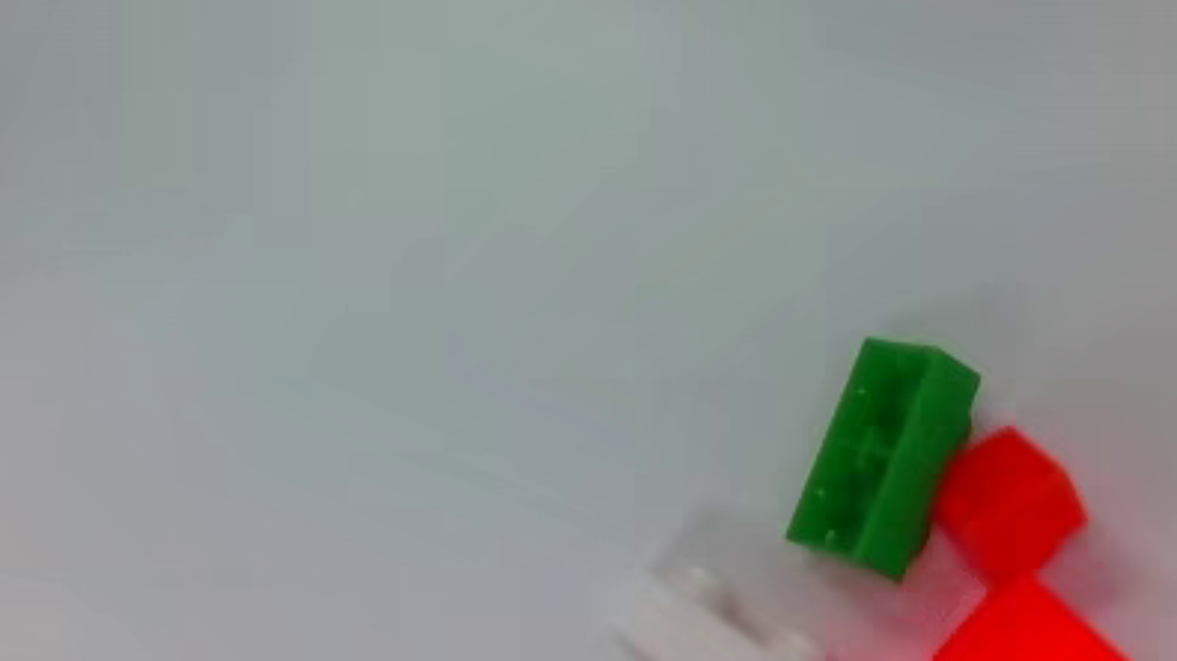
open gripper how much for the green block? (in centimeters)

About 1.6 cm.

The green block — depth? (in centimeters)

About 25.4 cm.

